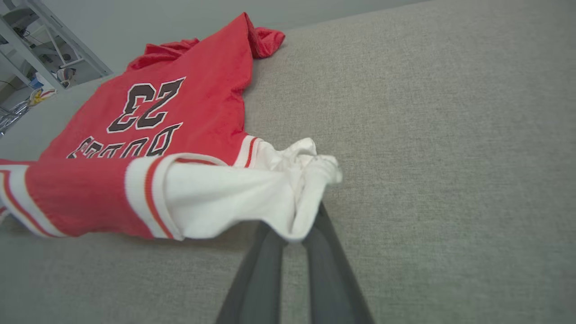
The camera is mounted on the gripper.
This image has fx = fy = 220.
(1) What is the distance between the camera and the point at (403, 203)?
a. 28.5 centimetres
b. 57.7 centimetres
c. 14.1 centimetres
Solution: c. 14.1 centimetres
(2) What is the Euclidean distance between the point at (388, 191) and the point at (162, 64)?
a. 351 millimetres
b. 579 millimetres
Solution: a. 351 millimetres
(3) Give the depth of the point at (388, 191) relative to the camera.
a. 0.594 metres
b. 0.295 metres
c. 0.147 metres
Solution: c. 0.147 metres
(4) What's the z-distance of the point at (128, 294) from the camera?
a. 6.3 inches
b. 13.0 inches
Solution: a. 6.3 inches
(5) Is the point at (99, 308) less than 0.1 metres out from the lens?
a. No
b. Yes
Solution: a. No
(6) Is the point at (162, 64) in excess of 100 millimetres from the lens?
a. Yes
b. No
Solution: a. Yes
